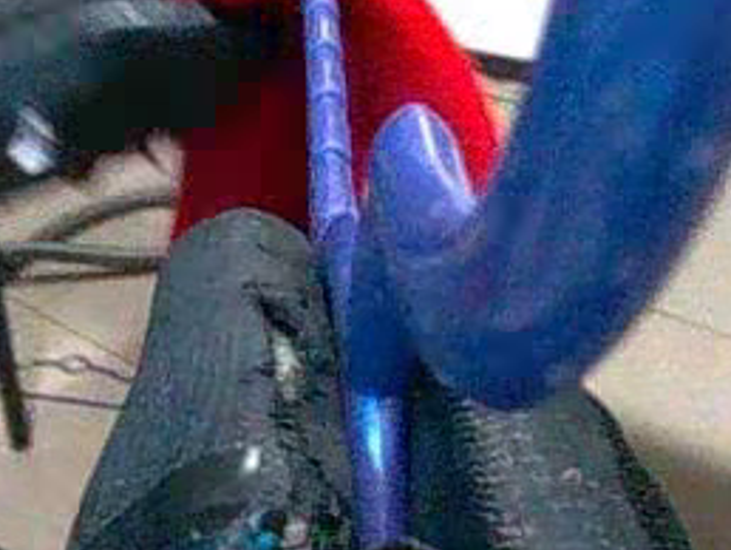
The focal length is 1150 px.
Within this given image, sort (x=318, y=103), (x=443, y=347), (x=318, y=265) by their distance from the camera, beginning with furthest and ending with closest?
(x=318, y=103) → (x=318, y=265) → (x=443, y=347)

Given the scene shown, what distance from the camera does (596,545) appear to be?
2.51 inches

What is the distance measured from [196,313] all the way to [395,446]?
0.050 ft

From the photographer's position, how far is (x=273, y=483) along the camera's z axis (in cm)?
6.2

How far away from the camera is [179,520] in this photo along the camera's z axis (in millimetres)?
61

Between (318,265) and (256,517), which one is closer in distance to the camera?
(256,517)

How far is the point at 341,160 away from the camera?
104 millimetres

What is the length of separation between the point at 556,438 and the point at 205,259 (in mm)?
27

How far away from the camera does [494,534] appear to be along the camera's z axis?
6.4 cm

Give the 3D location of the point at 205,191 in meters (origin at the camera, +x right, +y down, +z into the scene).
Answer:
(-0.027, -0.014, 0.184)

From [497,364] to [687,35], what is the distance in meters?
0.019

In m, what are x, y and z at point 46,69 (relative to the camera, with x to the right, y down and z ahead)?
(-0.047, -0.031, 0.162)

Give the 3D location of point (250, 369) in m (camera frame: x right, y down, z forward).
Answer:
(-0.007, 0.006, 0.069)

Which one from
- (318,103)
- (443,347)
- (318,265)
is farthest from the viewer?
(318,103)

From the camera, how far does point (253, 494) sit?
61mm

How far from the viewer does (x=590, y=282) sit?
54mm

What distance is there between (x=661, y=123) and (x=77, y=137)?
13.5 centimetres

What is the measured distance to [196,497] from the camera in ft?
0.202

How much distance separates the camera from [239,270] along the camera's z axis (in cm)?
7.7

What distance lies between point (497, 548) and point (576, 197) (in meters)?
0.022

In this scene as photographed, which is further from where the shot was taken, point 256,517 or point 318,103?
point 318,103

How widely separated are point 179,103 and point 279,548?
12.2 centimetres
